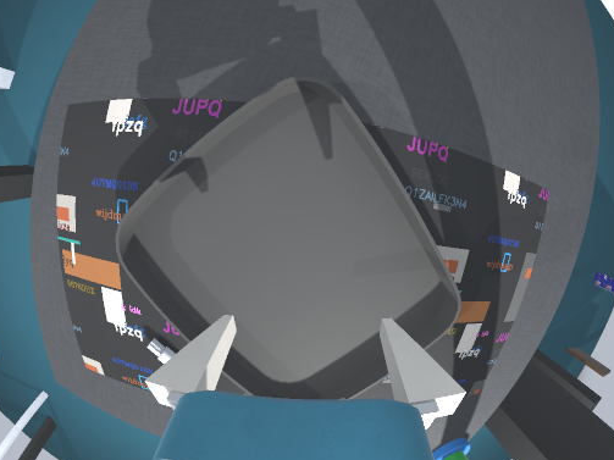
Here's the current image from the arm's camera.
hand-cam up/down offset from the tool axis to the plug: 2.7 inches down
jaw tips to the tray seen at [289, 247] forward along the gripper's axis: 2.5 inches
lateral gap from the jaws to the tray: 0.6 inches to the left
